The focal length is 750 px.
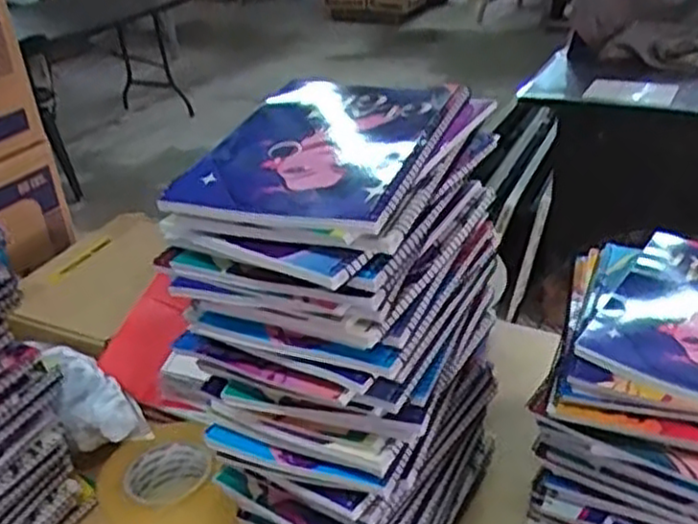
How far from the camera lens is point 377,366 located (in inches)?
17.85

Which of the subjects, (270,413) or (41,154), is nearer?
(270,413)

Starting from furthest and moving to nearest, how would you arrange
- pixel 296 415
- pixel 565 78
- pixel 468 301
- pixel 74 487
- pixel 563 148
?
pixel 565 78
pixel 563 148
pixel 74 487
pixel 468 301
pixel 296 415

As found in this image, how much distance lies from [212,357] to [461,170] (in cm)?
22.0

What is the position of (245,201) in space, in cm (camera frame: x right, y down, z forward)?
(-6.2, -3.7, 44.9)

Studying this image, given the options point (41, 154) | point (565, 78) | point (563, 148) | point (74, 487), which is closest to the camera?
point (74, 487)

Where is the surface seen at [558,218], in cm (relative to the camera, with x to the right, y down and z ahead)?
(68.7, -14.3, 244.6)

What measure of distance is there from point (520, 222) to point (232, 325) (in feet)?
7.94

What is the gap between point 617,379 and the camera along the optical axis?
54.0 cm

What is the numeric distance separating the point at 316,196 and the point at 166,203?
9.7 centimetres

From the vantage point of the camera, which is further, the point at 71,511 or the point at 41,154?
the point at 41,154

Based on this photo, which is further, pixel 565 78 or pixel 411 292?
pixel 565 78

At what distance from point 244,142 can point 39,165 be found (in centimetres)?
92.6

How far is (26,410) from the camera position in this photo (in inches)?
26.62

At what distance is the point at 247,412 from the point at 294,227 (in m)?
0.18

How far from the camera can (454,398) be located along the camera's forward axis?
62.1cm

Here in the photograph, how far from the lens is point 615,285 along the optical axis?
639 mm

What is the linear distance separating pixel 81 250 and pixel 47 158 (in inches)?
10.31

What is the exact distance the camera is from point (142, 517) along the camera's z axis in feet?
2.40

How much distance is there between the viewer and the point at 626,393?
53.8 cm

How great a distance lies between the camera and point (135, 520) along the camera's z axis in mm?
735

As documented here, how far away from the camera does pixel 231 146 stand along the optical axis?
1.697ft

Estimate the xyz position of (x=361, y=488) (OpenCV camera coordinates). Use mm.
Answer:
(9, 159, 521)
